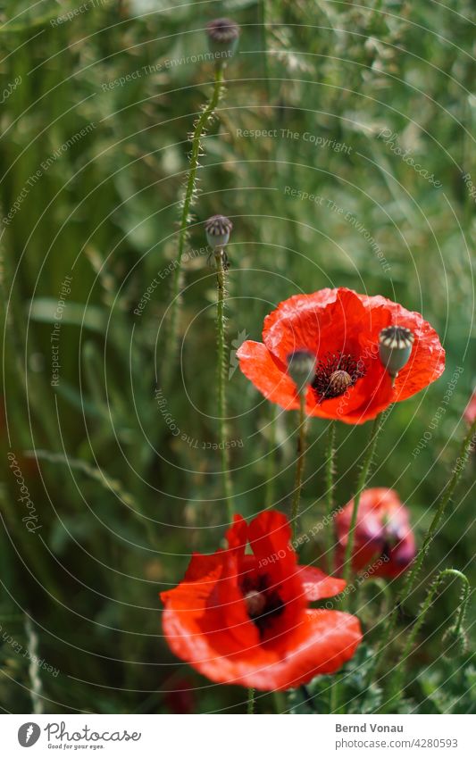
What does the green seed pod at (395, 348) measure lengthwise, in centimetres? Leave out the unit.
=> 1.6
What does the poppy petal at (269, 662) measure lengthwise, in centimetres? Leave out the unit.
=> 5.7
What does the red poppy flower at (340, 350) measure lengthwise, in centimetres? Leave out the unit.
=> 7.2
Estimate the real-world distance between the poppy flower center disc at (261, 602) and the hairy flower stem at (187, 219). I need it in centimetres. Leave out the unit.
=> 13.7
